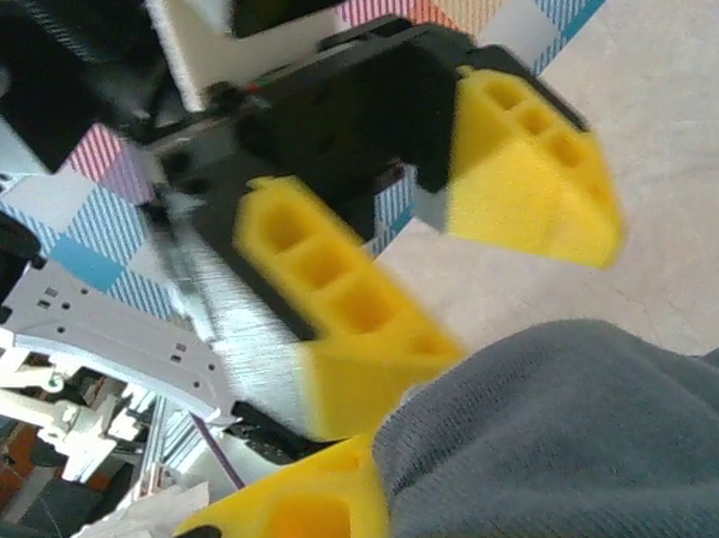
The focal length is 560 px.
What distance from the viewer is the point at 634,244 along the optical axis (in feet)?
1.371

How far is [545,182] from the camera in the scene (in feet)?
0.483

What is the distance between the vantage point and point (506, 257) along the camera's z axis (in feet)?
1.757

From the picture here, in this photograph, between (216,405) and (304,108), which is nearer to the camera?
(304,108)

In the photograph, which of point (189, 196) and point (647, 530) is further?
point (189, 196)

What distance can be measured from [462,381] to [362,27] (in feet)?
0.431

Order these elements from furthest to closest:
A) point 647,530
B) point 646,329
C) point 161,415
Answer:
point 161,415 > point 646,329 > point 647,530

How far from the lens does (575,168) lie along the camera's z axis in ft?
0.479

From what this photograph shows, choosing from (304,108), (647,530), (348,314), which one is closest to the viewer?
(647,530)

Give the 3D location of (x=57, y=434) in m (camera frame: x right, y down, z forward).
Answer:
(-0.678, 0.371, 1.282)

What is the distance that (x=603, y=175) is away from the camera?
146 mm

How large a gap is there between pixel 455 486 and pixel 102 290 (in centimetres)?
72.4

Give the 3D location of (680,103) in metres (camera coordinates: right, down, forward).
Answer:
(0.274, -0.141, 0.455)

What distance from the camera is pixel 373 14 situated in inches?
25.69

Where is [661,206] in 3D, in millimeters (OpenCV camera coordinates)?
(235, -48, 417)

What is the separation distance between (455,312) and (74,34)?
17.30 inches

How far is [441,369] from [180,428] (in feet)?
3.195

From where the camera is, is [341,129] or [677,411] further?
[341,129]

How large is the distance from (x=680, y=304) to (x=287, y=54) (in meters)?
0.323

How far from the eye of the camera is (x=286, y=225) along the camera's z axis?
119 mm

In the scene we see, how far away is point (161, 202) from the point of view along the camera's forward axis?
145mm

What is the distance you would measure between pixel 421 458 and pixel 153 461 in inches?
38.72

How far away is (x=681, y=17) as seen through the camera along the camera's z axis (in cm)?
50.8
